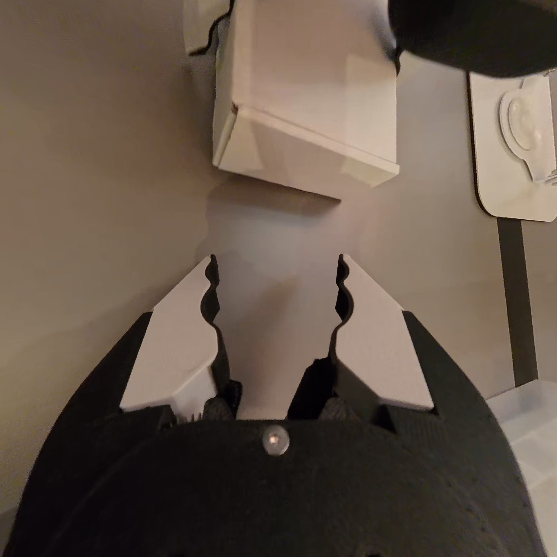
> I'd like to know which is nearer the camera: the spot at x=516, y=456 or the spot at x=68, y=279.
spot at x=68, y=279
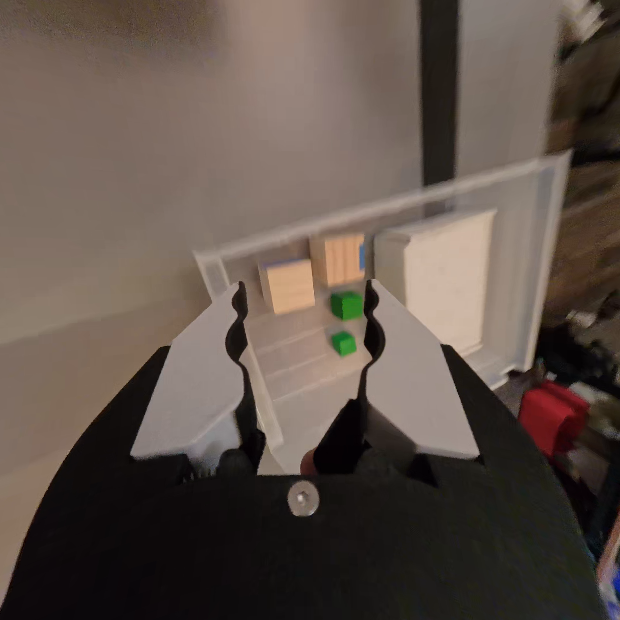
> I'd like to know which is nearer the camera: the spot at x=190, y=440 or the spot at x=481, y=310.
spot at x=190, y=440
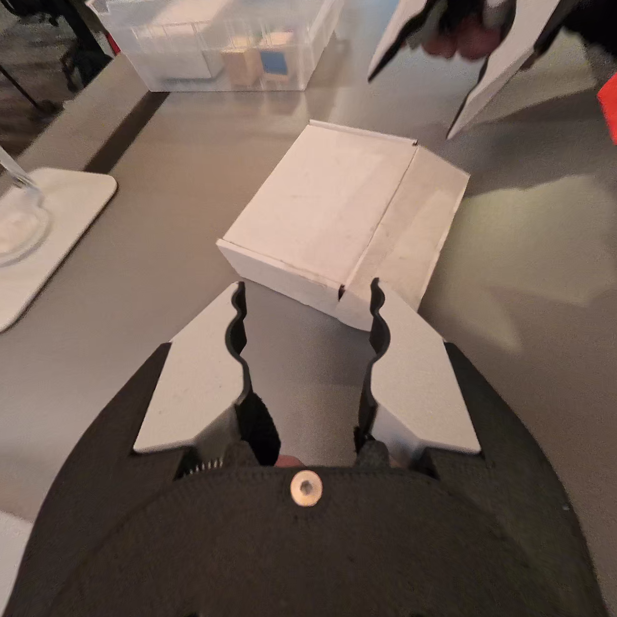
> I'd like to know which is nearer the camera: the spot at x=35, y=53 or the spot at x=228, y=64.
spot at x=228, y=64
